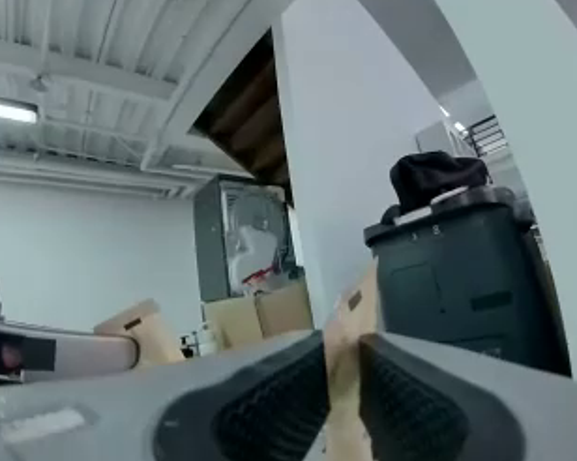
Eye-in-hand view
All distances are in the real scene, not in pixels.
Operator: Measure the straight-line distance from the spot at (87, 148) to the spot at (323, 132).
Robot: 9.7 ft
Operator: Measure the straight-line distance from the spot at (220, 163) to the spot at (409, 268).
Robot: 9.5 ft
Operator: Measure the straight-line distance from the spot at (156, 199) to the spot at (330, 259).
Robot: 10.5 ft
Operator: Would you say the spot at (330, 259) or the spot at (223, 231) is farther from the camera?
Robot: the spot at (223, 231)
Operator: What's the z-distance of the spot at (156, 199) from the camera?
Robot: 12.0 ft
